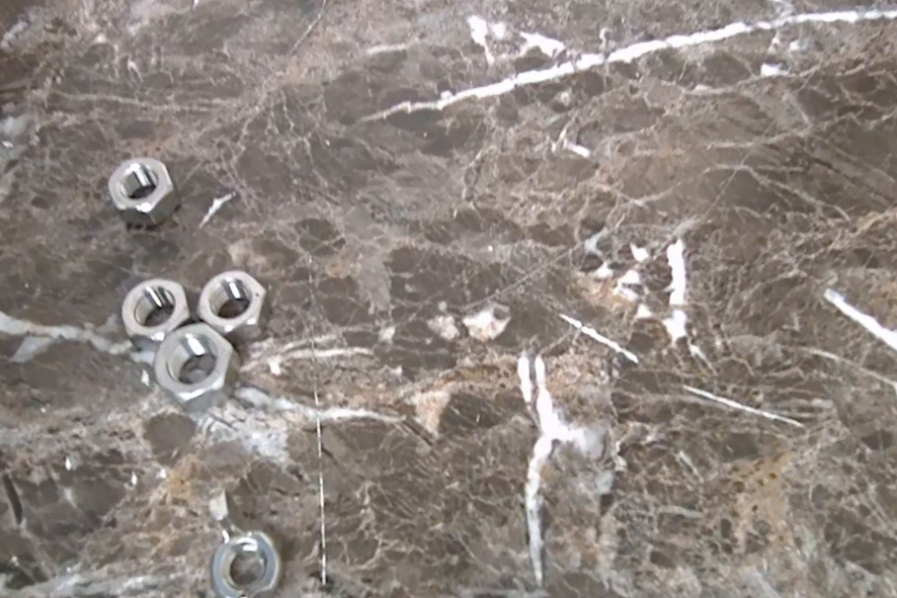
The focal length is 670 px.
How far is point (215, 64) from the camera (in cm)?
27.9
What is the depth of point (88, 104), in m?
0.27
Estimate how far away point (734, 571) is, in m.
0.20
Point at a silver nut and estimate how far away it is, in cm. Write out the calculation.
Position in the image: (142, 189)
Endpoints: (126, 160), (159, 223)
Size in the image = sqrt((159 - 126)**2 + (223 - 160)**2) = 71 px
True size ~ 2.7 cm
Depth = focal length * true size / size in the image = 670 * 2.7 / 71 = 25.5 cm
